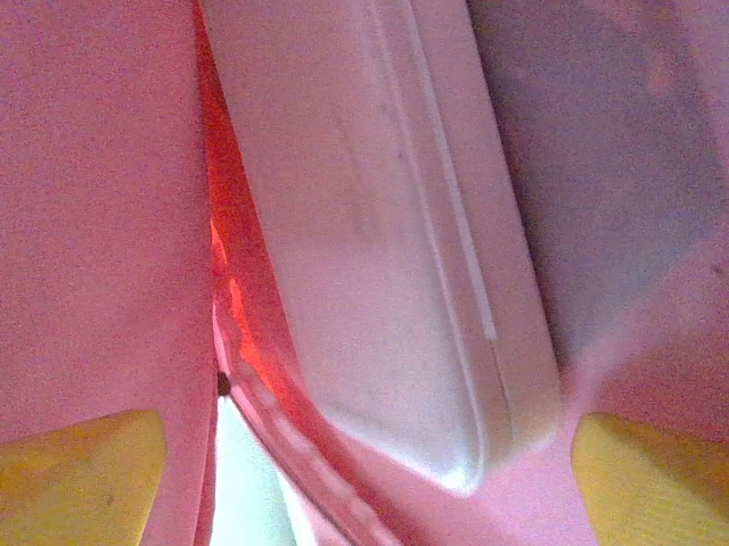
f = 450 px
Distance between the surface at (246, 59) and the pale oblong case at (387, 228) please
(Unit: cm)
7.6 cm
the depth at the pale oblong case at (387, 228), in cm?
8.7 cm
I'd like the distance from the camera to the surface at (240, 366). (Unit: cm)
21.3 cm
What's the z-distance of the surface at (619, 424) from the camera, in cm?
8.2 cm
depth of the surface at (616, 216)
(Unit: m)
0.077 m
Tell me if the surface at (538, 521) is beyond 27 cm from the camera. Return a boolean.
False
